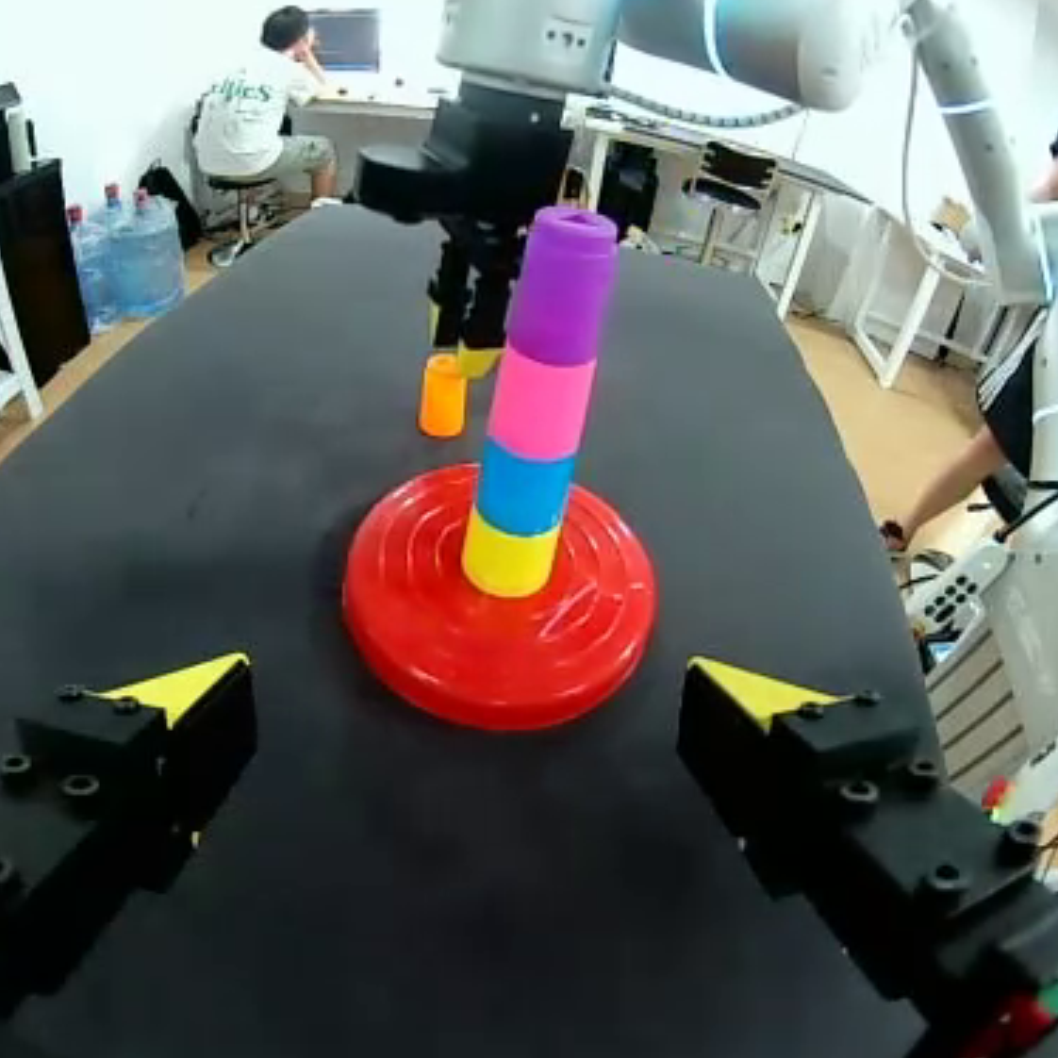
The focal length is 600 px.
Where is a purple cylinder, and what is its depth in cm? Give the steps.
Pixel: (567, 267)
Endpoints: (521, 276), (606, 296)
Size in the image = √((606 - 521)² + (296 - 276)²) = 87 px
True size ≈ 3.2 cm
Distance from the camera = focal length × true size / size in the image = 600 × 3.2 / 87 = 22.1 cm
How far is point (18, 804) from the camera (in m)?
0.046
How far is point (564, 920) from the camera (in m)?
0.191
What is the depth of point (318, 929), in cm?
17.9
